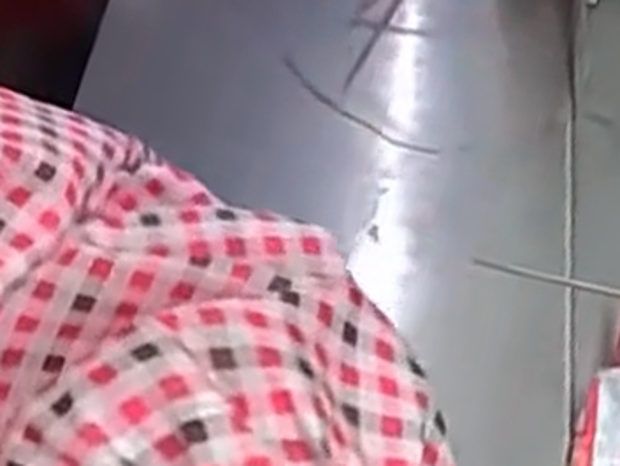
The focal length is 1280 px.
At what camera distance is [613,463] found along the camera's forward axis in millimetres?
437

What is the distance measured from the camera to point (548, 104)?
566mm

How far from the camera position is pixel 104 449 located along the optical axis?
216 millimetres

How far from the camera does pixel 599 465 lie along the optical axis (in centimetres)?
43.8

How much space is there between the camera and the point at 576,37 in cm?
58.7

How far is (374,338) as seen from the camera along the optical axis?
0.833ft

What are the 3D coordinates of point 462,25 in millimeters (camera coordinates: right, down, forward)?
(72, -96, 592)

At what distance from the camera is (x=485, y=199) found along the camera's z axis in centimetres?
55.0

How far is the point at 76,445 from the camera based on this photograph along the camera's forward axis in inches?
8.57

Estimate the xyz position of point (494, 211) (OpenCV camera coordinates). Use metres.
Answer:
(0.080, -0.009, 0.549)

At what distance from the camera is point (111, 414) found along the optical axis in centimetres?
21.9

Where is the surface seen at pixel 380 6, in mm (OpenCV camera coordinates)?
(33, -104, 591)

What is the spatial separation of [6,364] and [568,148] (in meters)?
0.338
